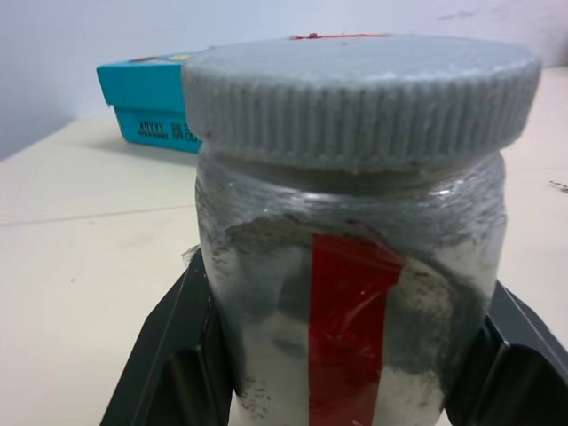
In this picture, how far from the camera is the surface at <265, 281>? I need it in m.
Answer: 0.055 meters.
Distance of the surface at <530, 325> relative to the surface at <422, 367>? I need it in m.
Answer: 0.021 meters.
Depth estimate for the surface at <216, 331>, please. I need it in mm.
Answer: 64 millimeters.
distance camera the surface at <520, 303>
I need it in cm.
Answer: 6.5 centimeters.
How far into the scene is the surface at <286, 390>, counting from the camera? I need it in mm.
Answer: 63 millimeters.
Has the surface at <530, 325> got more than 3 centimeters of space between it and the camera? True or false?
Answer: True.
